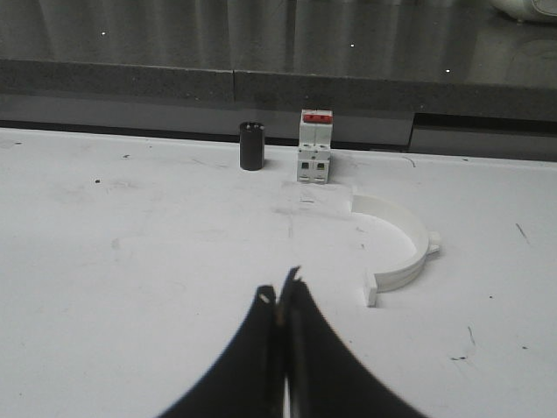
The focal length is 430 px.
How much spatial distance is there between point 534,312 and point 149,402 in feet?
0.942

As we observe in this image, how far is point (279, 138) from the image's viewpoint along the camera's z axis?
574mm

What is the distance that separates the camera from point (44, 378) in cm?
27.6

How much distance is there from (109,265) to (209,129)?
26.5cm

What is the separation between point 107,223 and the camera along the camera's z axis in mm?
416

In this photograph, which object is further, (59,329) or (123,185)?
(123,185)

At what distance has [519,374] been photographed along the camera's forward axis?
29.0cm

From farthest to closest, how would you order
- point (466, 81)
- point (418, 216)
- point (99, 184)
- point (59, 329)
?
point (466, 81)
point (99, 184)
point (418, 216)
point (59, 329)

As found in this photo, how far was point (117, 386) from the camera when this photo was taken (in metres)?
0.274

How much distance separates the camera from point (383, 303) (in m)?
0.341

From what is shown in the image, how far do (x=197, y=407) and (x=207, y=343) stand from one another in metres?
0.250

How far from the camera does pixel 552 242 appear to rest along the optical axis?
0.414 meters

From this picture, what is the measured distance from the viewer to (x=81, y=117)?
22.86 inches

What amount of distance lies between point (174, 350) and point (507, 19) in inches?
36.10

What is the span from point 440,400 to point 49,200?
0.399 meters

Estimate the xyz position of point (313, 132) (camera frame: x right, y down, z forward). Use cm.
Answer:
(3.8, -8.4, 47.1)

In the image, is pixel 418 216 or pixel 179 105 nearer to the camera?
pixel 418 216

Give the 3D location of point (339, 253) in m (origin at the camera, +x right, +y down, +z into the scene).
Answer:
(0.055, 0.040, 0.390)

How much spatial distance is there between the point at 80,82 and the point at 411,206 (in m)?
0.427

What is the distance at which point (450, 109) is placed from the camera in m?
0.515

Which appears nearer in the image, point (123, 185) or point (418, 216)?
point (418, 216)

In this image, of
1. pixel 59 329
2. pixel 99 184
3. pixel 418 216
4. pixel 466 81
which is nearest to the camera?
pixel 59 329

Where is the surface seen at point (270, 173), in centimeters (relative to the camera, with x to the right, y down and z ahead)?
(-1.0, -4.3, 51.0)
